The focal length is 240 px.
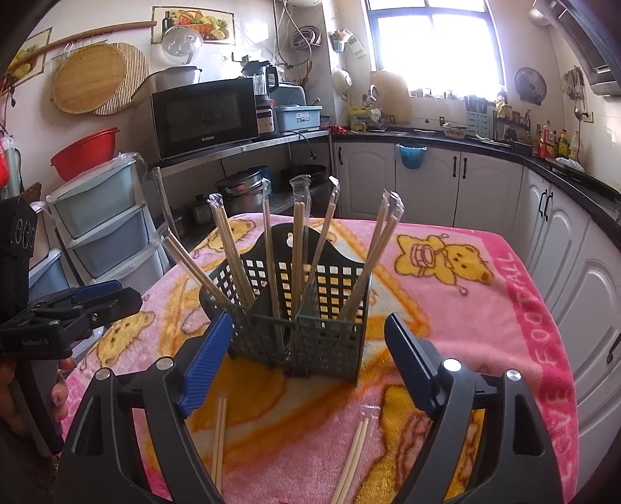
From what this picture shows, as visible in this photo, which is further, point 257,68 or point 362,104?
point 362,104

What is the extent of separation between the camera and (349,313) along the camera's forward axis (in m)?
0.24

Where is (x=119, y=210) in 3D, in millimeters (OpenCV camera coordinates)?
(-622, -148, 592)

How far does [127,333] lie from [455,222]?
5.312ft

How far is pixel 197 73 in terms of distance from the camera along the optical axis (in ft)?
2.11

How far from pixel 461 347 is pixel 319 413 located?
0.630 ft

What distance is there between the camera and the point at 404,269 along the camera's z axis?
418 millimetres

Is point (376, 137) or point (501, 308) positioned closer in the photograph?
point (501, 308)

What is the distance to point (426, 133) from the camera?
4.587ft

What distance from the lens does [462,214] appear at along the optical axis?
1.23 meters

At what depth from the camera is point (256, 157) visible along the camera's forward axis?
1.46 metres

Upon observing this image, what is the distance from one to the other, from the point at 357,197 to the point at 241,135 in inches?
39.54

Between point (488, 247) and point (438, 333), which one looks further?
point (488, 247)

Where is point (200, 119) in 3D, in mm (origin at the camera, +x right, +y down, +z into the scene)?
(-380, -481, 682)

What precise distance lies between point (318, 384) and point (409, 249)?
34.5cm

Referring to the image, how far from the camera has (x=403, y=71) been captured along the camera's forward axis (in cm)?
141.2

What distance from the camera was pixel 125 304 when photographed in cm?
12.0
